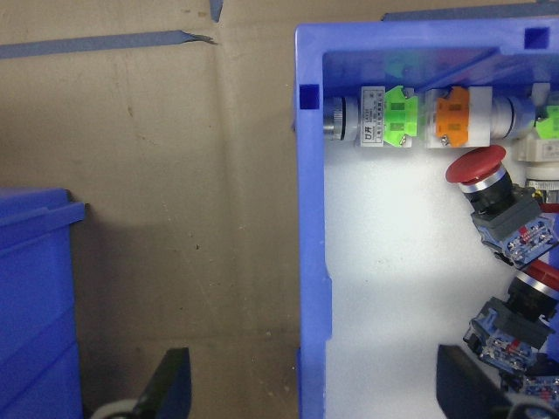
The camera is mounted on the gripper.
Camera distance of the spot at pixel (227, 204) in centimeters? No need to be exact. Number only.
31
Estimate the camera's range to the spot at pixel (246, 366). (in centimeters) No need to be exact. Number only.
33
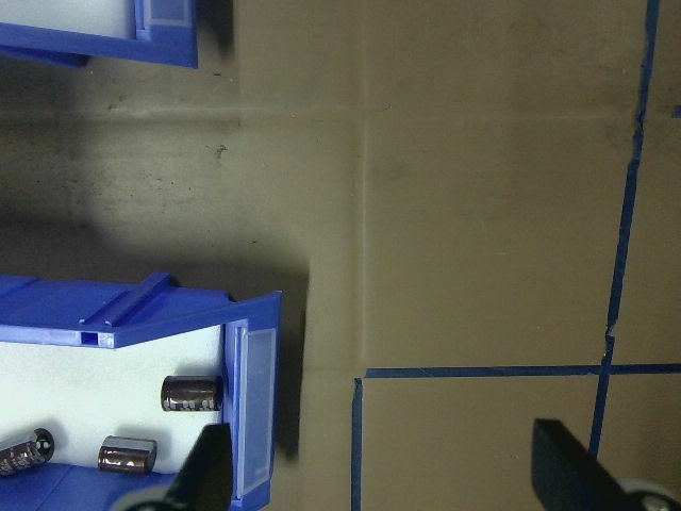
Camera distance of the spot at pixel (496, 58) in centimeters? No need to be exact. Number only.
40
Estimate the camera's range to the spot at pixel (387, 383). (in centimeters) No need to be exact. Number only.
47
